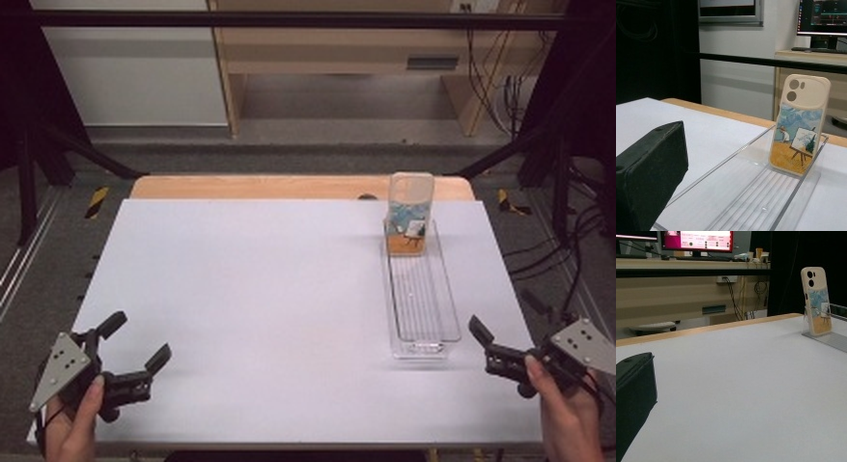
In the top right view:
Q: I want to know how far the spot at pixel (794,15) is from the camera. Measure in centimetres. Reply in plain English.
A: The spot at pixel (794,15) lies at roughly 167.8 cm from the camera.
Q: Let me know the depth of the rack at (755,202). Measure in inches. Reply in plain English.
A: In camera coordinates, the rack at (755,202) has a depth of 11.4 in.
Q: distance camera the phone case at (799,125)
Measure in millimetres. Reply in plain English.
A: The phone case at (799,125) appears at a camera distance of 338 mm.
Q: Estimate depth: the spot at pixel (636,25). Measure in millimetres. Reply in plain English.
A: The camera is separated from the spot at pixel (636,25) by 1577 mm.
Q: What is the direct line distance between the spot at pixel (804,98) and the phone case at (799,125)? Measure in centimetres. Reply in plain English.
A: The direct distance between the spot at pixel (804,98) and the phone case at (799,125) works out to 4.6 cm.
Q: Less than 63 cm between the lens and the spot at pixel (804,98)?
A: yes
